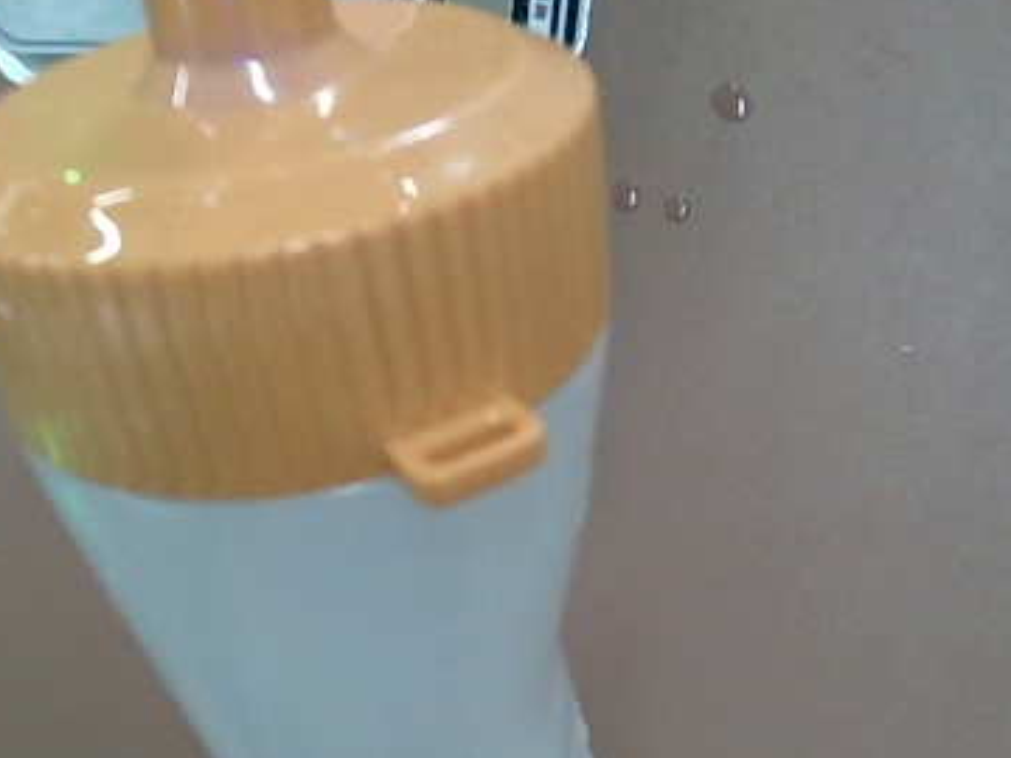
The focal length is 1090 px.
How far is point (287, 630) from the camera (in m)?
0.080
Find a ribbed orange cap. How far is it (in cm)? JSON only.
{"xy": [282, 245], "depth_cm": 6.2}
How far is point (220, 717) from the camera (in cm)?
8.9
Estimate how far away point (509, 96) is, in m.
0.068
